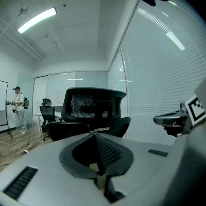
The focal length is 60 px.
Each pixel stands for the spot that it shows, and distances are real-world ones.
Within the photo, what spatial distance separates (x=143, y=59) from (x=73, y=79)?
227.3cm

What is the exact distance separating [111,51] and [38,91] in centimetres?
349.8

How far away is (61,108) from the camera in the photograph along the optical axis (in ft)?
6.556

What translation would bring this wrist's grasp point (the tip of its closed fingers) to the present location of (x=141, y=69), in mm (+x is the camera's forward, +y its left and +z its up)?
(606, -550, 505)

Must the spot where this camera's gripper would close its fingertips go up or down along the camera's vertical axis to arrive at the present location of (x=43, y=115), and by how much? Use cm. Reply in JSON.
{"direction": "down", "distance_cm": 31.6}

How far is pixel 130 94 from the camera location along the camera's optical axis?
1.018 meters

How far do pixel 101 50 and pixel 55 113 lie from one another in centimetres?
338.9

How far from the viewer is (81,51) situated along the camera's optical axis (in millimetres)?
2191

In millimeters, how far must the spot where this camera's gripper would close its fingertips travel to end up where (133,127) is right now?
1023

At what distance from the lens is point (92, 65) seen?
7.438ft

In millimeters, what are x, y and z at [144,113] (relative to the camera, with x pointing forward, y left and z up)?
(728, -546, -132)

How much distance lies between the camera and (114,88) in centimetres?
174.4

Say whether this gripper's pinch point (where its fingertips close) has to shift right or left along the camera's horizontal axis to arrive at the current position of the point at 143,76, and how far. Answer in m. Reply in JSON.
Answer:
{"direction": "right", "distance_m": 0.552}

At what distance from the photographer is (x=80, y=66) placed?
7.143 feet

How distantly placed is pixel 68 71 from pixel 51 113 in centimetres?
178.1

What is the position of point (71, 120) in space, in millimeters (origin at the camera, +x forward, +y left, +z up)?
(240, 136, -77)

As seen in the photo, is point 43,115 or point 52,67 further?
point 52,67

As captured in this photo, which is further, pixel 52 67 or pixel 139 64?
pixel 52 67

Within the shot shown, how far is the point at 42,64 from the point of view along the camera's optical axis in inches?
72.59

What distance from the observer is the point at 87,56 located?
223.3 cm

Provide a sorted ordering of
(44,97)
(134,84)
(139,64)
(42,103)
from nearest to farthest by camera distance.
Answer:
(139,64)
(134,84)
(42,103)
(44,97)

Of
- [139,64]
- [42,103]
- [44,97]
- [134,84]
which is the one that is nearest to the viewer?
[139,64]

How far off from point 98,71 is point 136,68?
5.855 feet

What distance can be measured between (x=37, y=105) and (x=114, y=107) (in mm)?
3347

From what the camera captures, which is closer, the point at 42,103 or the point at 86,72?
the point at 42,103

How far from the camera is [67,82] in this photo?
2.085 metres

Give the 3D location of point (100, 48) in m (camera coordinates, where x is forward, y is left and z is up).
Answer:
(2.346, 0.039, 2.649)
